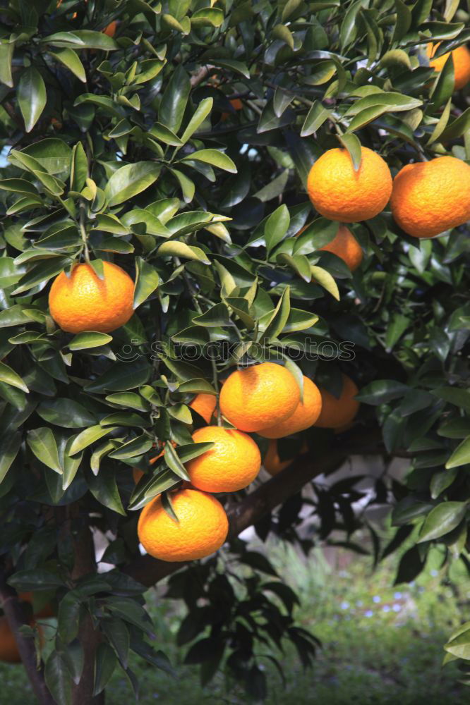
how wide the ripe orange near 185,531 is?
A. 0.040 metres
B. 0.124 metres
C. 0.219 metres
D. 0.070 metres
D
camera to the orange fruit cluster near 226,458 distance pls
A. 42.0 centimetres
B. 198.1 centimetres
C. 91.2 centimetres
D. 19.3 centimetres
C
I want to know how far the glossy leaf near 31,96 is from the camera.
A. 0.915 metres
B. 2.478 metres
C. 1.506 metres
A
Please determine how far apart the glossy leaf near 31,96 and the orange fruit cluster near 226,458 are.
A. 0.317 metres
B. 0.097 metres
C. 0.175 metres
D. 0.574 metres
A
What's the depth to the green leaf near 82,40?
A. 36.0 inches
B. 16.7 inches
A
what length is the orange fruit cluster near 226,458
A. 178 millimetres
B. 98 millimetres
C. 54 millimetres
A
